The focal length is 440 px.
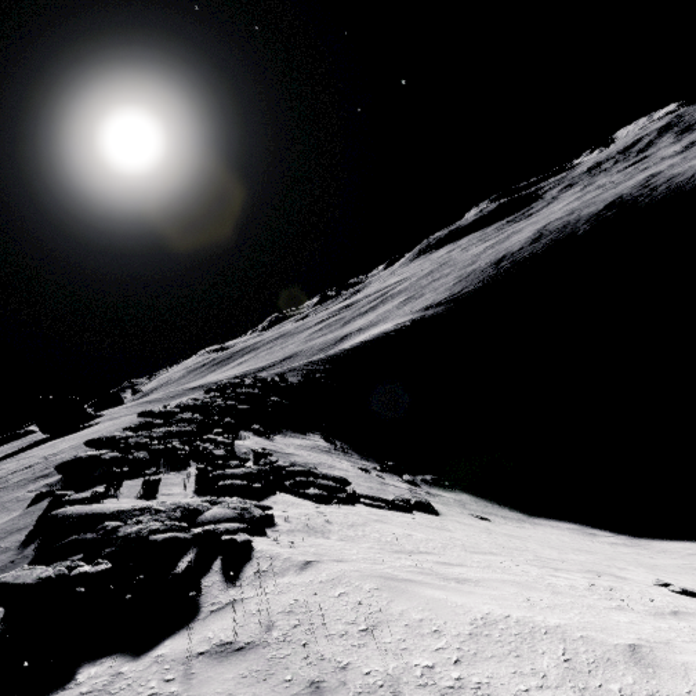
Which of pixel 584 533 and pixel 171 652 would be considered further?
pixel 584 533

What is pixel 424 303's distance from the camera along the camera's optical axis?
256 feet

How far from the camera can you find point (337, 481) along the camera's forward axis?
16.5m

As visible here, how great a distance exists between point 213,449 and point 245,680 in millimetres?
14425

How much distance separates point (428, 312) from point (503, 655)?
64412mm

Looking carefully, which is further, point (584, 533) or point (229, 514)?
point (584, 533)

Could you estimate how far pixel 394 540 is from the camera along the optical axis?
399 inches

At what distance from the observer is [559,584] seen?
25.5 feet

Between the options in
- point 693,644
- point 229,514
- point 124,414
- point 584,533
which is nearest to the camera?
point 693,644

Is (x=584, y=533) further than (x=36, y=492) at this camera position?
Yes

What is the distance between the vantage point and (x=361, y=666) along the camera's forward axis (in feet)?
14.5

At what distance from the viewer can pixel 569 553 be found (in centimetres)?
1448

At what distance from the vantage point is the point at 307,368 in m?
47.2

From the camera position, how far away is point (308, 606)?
5573mm

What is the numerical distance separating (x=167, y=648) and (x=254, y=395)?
2771cm

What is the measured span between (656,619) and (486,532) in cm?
926

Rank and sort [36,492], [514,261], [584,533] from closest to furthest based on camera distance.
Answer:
[36,492] < [584,533] < [514,261]

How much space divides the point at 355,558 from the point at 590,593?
3.87 metres

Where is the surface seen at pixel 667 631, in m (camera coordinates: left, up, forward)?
(-3.74, -3.34, 5.33)

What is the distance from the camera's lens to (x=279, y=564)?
6879 millimetres

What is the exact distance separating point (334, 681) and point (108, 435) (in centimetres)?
1845

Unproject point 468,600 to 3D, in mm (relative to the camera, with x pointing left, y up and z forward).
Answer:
(-1477, -3121, 5512)

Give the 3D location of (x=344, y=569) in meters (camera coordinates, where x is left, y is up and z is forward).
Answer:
(0.06, -3.28, 6.51)
